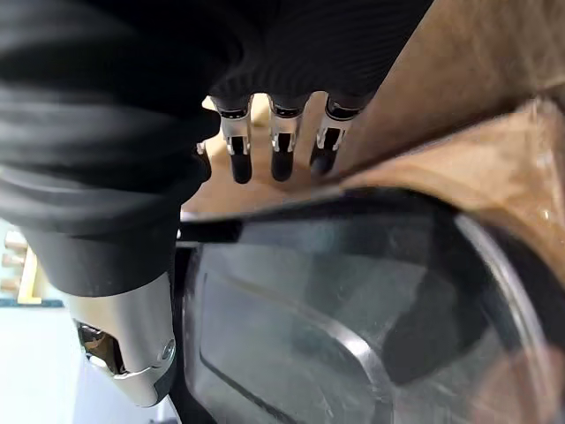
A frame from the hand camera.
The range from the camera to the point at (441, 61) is 12.8 cm.
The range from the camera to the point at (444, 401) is 9.7 cm.
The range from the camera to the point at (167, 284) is 7.3 cm.
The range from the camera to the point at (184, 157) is 6.0 cm.
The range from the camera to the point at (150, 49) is 4.3 cm.
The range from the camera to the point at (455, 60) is 12.6 cm.
